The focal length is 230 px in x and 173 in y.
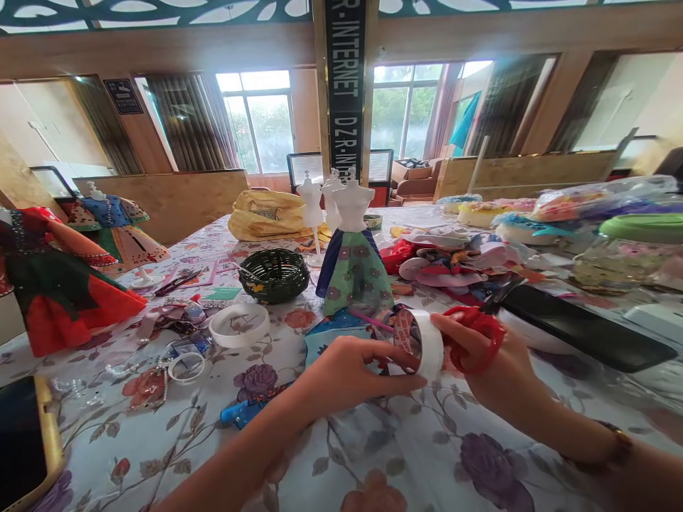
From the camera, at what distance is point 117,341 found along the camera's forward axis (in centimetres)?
29.8

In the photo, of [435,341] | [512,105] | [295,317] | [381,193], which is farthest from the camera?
[381,193]

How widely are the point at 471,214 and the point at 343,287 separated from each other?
2.286 feet

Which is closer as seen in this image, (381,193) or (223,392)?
(223,392)

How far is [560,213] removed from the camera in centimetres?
57.1

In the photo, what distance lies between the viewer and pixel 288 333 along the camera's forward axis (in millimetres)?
318

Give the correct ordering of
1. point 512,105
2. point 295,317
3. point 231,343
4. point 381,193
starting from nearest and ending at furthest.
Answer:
point 231,343 < point 295,317 < point 512,105 < point 381,193

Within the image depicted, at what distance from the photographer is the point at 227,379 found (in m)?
0.24

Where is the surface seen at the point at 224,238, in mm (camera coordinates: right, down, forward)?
(-422, -85, 785)

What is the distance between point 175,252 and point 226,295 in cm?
40.6

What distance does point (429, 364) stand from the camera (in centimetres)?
20.0

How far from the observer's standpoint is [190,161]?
7.484 ft

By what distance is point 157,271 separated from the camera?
52.2 centimetres

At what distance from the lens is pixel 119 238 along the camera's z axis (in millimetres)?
397

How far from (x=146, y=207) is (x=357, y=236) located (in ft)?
11.40

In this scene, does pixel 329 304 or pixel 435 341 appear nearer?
pixel 435 341

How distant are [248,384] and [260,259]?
26.1 cm

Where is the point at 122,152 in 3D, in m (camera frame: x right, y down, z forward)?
(-2.191, -1.377, 2.100)

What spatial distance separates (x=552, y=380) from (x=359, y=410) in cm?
20.8

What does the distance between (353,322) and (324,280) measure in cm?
9.6

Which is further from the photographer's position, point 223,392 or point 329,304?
point 329,304

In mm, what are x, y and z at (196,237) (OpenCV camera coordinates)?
(-527, -88, 782)

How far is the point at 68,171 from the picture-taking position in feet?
7.29
